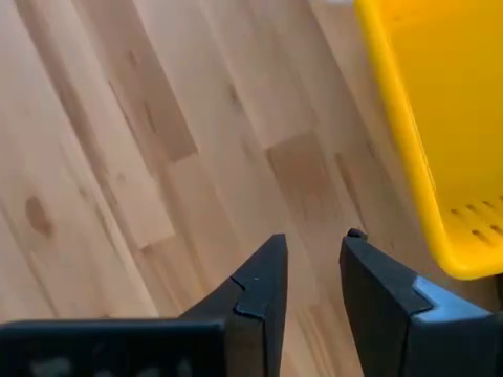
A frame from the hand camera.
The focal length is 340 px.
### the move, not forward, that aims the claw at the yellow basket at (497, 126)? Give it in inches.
5.0 inches right / 0.7 inches up

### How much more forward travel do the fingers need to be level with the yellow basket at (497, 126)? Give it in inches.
Roughly 4.8 inches

